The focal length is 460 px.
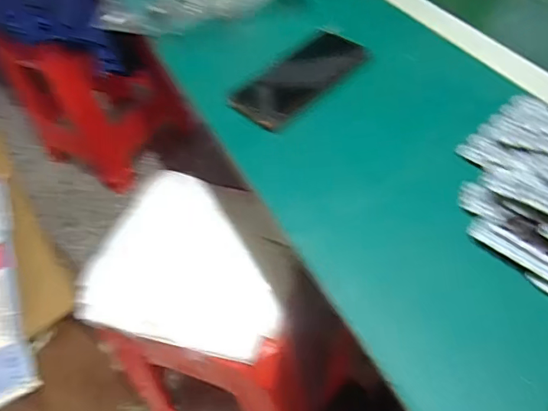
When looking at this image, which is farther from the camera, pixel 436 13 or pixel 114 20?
pixel 114 20

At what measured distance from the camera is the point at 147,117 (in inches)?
60.14

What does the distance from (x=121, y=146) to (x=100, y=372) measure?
0.757 m

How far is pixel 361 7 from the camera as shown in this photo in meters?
0.583

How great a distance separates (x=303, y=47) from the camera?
0.554 m

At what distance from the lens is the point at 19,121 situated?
205.5cm

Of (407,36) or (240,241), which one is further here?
(240,241)

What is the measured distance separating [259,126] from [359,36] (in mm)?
182

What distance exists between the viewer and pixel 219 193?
744 millimetres

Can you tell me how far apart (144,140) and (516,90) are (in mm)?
1285

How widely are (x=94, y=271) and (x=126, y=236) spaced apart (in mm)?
68

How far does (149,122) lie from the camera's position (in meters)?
1.536

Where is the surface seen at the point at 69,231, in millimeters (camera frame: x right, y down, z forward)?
(-624, 78, 1464)

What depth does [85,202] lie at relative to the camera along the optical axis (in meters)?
1.575

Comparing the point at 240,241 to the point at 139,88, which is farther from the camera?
the point at 139,88

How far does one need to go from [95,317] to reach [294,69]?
41.8cm

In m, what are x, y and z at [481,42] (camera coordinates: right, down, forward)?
(0.249, -0.196, 0.531)

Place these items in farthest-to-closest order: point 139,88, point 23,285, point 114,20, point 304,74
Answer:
point 139,88, point 23,285, point 114,20, point 304,74

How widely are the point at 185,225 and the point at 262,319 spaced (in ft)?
0.577

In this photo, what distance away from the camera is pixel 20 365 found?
78.0 cm

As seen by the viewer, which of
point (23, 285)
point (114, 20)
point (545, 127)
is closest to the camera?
point (545, 127)

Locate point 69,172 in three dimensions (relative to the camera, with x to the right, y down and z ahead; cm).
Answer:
(-70.1, -11.8, 163.3)

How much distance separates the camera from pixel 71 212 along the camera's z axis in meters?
1.524
